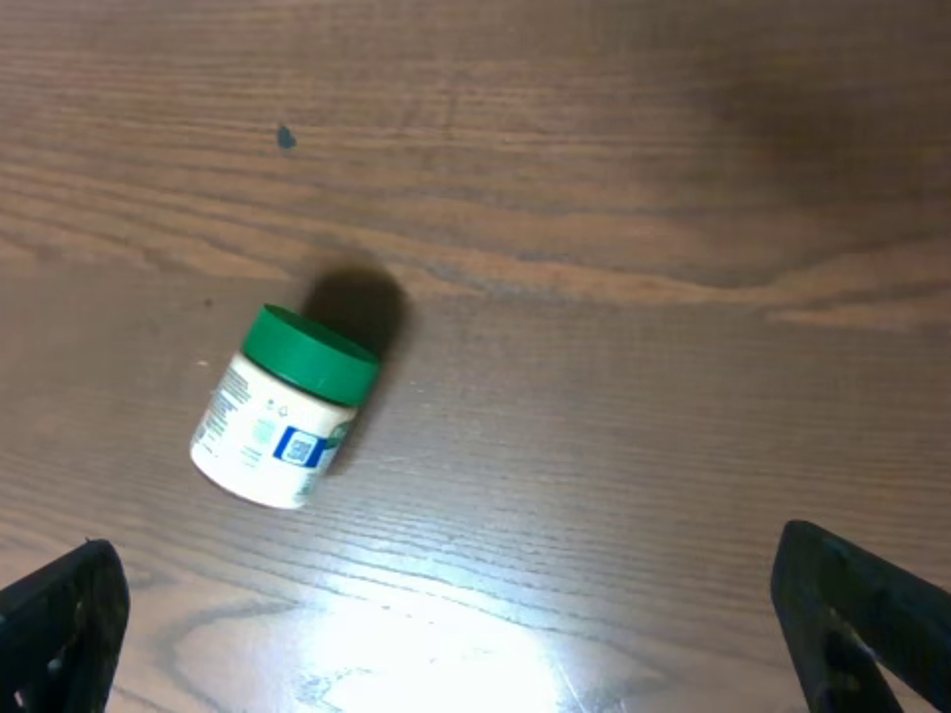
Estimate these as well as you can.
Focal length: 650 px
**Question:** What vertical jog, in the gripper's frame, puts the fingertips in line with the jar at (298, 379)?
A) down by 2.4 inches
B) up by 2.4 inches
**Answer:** A

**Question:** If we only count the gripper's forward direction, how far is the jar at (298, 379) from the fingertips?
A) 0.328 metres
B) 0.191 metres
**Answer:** B

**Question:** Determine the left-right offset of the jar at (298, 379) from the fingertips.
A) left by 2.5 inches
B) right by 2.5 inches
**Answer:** A

